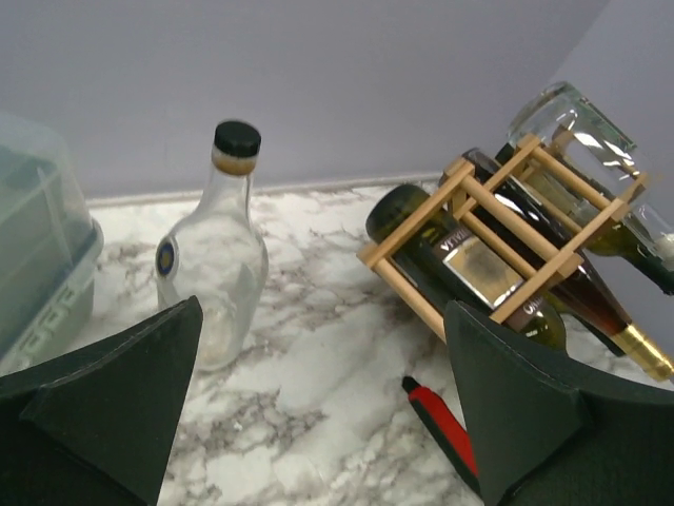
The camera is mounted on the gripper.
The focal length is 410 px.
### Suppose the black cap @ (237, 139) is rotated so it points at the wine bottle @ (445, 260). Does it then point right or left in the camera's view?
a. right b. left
a. right

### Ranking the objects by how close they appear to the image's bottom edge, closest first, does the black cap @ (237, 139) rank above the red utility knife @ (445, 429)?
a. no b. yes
a. no

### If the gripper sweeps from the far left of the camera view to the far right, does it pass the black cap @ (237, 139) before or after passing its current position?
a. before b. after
a. before

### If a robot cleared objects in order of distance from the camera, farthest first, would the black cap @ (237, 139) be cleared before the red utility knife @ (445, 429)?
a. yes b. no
b. no

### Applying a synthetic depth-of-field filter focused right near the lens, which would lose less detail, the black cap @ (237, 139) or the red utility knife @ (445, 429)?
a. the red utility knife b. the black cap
b. the black cap

